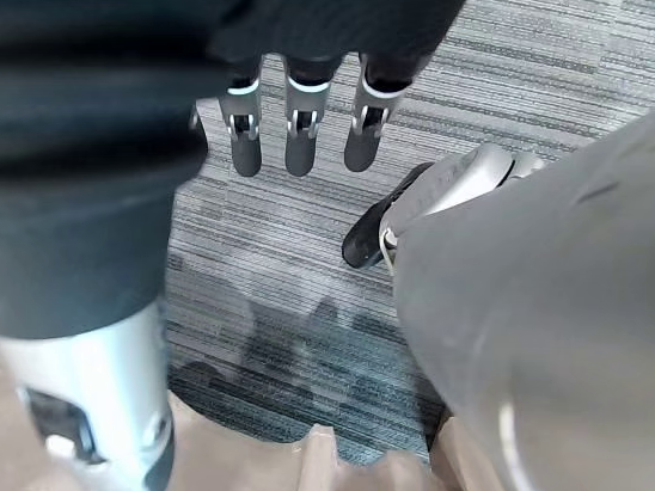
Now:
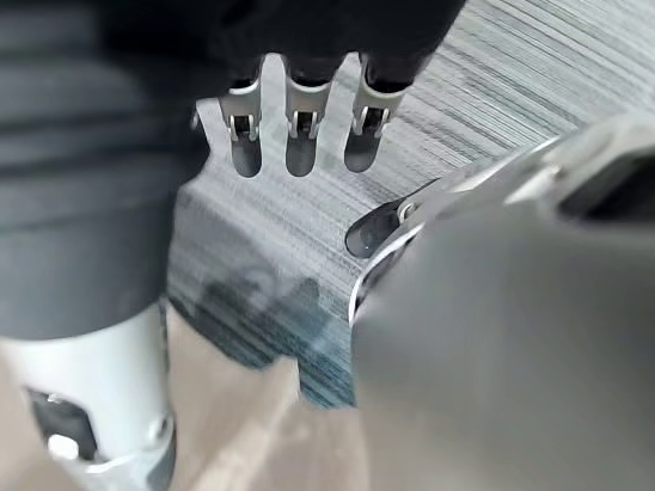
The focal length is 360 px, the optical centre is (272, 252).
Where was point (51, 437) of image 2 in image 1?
on the gripper
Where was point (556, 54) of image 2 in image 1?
out of view
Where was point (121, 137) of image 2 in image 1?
on the gripper
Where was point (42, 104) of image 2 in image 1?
moved
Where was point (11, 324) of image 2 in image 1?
on the gripper
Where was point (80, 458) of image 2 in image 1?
on the gripper
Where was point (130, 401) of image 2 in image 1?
on the gripper
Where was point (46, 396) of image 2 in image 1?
on the gripper
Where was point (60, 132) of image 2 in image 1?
on the gripper
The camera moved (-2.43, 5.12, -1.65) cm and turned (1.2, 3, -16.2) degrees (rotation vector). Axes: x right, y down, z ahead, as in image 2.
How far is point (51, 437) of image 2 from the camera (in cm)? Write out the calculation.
In image 1: it moves with the camera, so can't triangulate
Depth ≈ 6.5 cm
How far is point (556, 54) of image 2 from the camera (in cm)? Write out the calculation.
In image 1: out of view, so can't triangulate
Depth ≈ 52.8 cm
